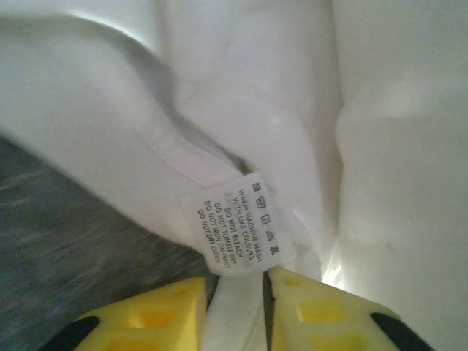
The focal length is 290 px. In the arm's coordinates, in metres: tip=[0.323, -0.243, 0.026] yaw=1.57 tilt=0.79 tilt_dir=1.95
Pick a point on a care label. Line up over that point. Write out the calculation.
Care label: pixel (238, 223)
Going straight down, the gripper lands at: (226, 278)
Offset right in the picture ≈ 0.004 m
Offset up in the picture ≈ 0.019 m
Picture right, in the arm's axes = (cos(yaw), sin(yaw)) = (cos(1.57), sin(1.57)) = (0.001, 1.000)
Picture up, in the arm's axes = (-sin(yaw), cos(yaw)) = (-1.000, 0.001)
Move = offset right × picture right + offset up × picture up = 0.004 × (0.001, 1.000) + 0.019 × (-1.000, 0.001) = (-0.019, 0.004) m
Target = tip + move = (0.323, -0.243) + (-0.019, 0.004) = (0.304, -0.239) m
Distance to move = √((-0.019)² + 0.004²) = 0.019 m
Lined up before the move (within 0.02 m)? 0.019 < 0.02, so yes
